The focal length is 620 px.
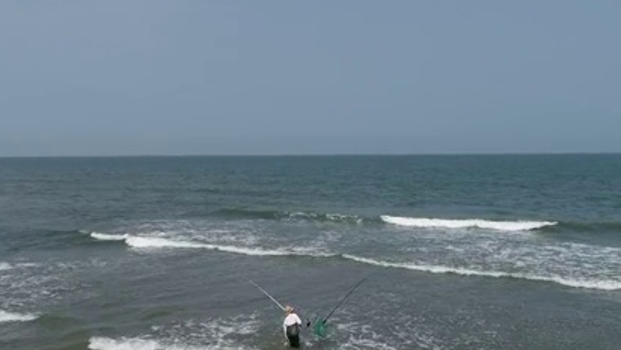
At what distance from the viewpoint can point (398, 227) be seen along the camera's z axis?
111ft

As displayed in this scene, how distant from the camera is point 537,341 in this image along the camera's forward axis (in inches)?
583

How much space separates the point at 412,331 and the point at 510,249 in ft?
38.7

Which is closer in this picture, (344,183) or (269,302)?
(269,302)

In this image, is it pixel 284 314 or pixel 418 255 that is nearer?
pixel 284 314

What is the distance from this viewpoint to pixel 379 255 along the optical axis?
83.7 ft

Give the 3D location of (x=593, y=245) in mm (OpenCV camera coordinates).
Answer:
(12424, 3087, 27037)

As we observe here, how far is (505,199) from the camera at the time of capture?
48.0m

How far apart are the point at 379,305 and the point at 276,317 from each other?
3.11 metres

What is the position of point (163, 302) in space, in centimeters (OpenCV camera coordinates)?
(-435, 378, 1881)

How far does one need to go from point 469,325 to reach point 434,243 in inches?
469

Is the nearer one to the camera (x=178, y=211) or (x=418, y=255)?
(x=418, y=255)

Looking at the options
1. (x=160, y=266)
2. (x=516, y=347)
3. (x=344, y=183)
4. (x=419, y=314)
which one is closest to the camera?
(x=516, y=347)

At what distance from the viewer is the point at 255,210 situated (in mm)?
41350

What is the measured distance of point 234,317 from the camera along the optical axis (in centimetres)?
1728

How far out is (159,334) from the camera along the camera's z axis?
52.2 feet

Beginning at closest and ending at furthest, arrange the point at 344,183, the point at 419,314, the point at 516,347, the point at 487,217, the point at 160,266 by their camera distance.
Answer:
1. the point at 516,347
2. the point at 419,314
3. the point at 160,266
4. the point at 487,217
5. the point at 344,183

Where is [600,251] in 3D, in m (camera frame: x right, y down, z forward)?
(12.04, 3.17, 25.52)

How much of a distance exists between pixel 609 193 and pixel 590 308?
38.4 metres

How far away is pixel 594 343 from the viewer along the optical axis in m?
14.6

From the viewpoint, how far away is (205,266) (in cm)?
2387

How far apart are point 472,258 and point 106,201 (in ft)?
116

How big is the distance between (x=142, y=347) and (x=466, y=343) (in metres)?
7.67
